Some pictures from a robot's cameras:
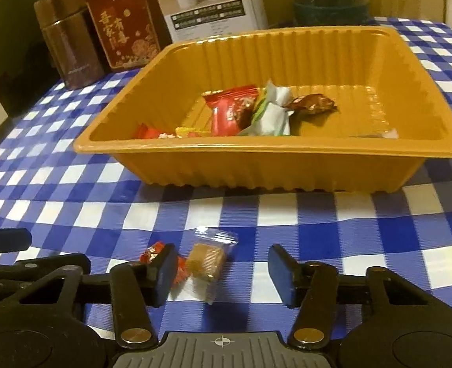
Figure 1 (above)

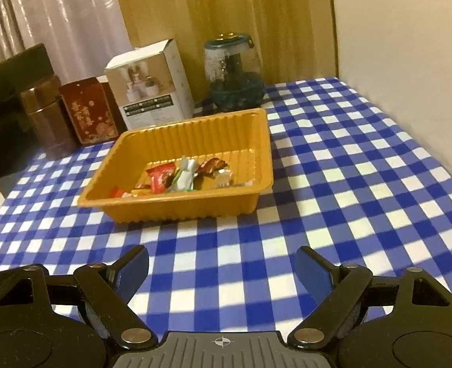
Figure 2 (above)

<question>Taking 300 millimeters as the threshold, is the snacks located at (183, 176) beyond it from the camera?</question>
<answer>Yes</answer>
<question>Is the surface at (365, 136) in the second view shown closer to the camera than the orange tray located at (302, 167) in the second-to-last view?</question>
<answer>No</answer>
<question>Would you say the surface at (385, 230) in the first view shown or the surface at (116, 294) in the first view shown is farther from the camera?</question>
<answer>The surface at (385, 230) in the first view shown</answer>
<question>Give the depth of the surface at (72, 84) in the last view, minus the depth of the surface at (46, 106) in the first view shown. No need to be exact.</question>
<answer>100 millimeters</answer>
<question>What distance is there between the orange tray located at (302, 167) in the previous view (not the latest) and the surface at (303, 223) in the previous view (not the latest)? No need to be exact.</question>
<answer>38 millimeters</answer>
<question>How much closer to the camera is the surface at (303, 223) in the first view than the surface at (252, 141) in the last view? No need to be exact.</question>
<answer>316 millimeters</answer>
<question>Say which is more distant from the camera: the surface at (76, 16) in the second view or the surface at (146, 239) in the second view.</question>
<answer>The surface at (76, 16) in the second view</answer>
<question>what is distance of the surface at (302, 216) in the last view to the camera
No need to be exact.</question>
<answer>375 millimeters</answer>
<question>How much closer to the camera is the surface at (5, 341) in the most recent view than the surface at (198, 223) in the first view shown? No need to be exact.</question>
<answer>172 millimeters</answer>
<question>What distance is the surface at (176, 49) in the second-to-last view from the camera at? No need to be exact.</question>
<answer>334 millimeters</answer>
